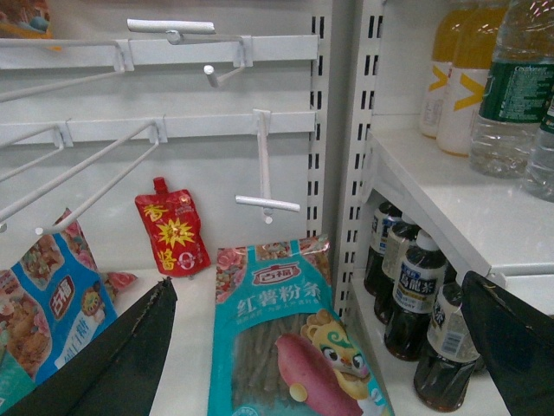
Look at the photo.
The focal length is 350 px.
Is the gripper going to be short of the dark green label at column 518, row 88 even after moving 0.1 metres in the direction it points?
yes
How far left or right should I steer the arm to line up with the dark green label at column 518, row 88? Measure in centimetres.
right: 21.5 centimetres
